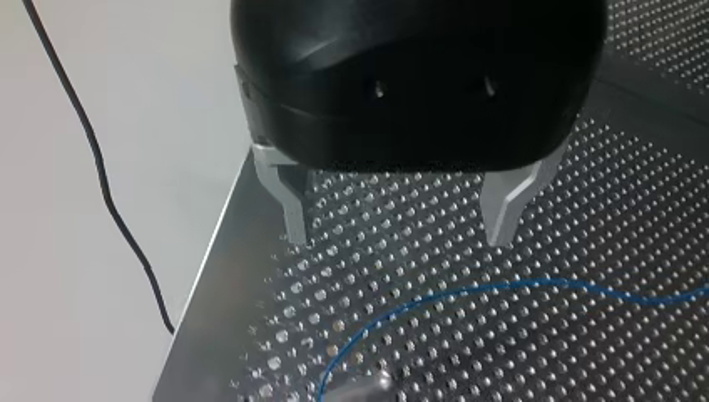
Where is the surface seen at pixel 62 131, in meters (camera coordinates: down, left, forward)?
(-0.068, 0.235, 0.403)

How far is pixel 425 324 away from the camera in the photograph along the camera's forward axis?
421 mm

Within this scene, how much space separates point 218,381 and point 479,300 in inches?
8.88

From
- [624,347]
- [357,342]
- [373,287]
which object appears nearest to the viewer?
[357,342]

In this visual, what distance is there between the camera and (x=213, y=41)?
1.595 feet

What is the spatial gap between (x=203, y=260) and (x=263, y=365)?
92 mm

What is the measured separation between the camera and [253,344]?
1.229 ft

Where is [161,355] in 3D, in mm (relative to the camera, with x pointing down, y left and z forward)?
(98, 140, 359)

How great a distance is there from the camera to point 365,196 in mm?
453

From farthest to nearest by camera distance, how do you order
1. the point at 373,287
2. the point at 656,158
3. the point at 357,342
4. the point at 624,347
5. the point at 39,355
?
the point at 656,158
the point at 624,347
the point at 373,287
the point at 357,342
the point at 39,355

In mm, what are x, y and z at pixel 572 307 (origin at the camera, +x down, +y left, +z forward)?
(83, -196, 471)

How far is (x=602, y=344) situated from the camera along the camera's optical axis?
46.5 cm

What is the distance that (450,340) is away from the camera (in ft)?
1.384

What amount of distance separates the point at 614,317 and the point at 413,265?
0.204 metres

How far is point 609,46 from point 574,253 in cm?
31.2

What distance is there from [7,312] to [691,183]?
0.673m

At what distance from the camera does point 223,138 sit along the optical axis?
1.445 feet

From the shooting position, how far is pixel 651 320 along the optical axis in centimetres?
49.2

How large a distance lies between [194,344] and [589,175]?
1.400 ft

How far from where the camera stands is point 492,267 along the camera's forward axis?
0.462m

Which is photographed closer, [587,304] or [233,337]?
[233,337]

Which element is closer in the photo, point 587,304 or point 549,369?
point 549,369

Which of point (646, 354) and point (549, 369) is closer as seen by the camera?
point (549, 369)
